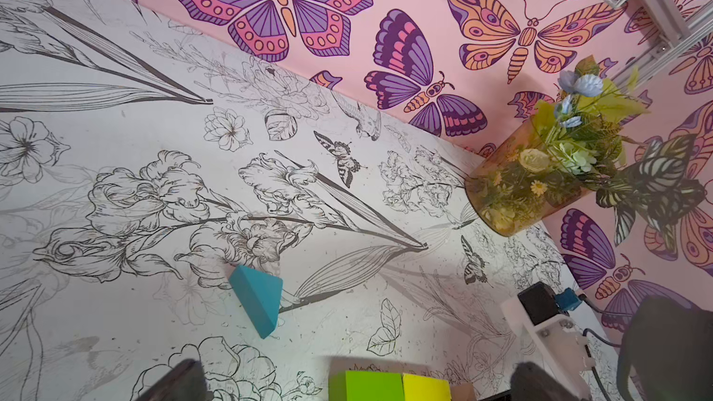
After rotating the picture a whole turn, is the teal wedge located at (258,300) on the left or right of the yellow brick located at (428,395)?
left
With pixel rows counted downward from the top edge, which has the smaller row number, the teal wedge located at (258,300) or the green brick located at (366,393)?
the teal wedge
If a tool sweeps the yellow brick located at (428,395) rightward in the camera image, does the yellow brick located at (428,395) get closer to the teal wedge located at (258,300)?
no
